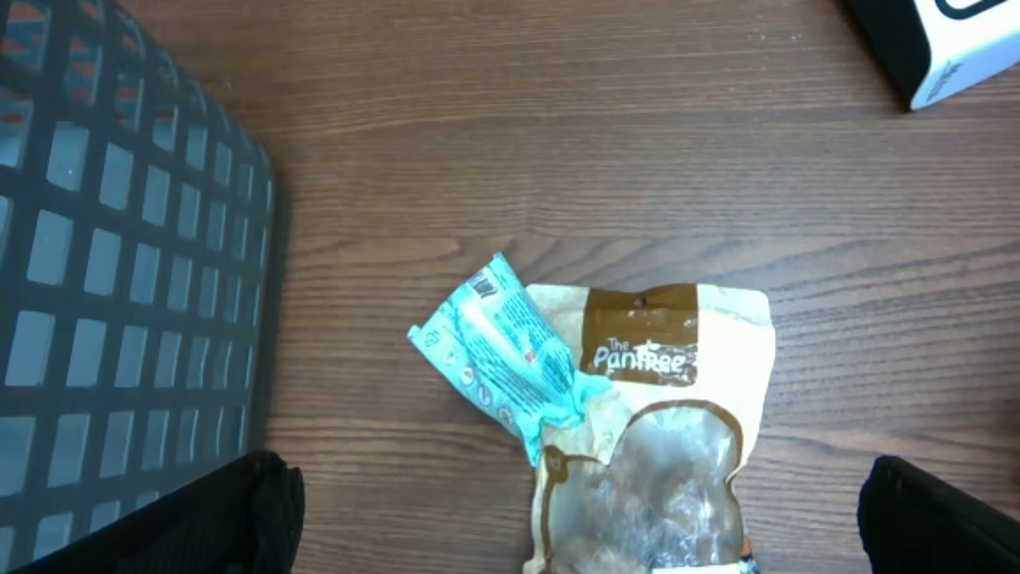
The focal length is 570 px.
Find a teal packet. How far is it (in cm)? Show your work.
Position in the image: (487, 342)
Edges: (470, 400), (551, 328)
Size in the image = √((551 - 470)² + (400 - 328)²) = 108 px
Real size ≈ 6.4 cm
Depth = focal length × real size / size in the image = 570 × 6.4 / 108 = 33.8 cm
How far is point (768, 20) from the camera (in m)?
0.400
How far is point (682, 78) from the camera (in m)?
0.397
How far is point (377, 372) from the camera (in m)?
0.377
